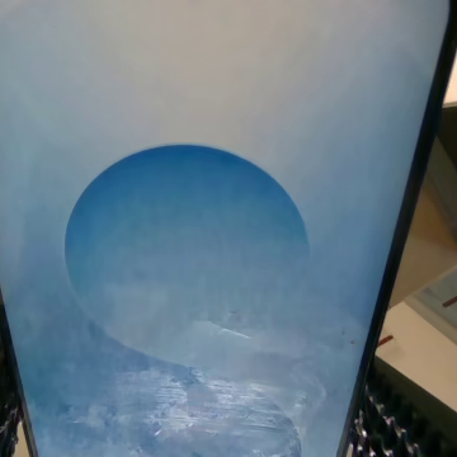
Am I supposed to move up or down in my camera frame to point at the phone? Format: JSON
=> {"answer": "up"}
